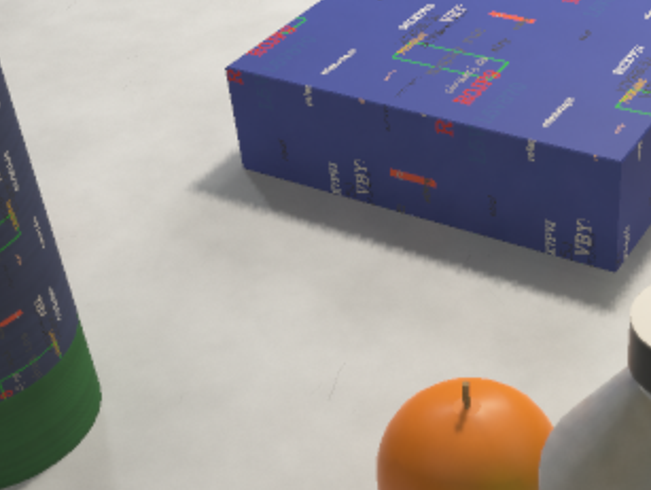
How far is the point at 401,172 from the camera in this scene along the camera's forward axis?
57.2 cm

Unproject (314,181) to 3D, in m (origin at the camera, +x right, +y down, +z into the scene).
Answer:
(-0.005, -0.032, 0.609)

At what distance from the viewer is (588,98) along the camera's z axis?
54.2 cm

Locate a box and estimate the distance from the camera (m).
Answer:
[495, 98], 0.550 m

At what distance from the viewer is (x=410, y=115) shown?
0.550 meters

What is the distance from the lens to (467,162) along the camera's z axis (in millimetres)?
545

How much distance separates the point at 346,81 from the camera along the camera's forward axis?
0.577 meters

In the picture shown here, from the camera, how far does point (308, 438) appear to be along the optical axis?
0.467 meters

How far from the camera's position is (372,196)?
1.942ft

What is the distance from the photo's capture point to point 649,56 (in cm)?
56.9
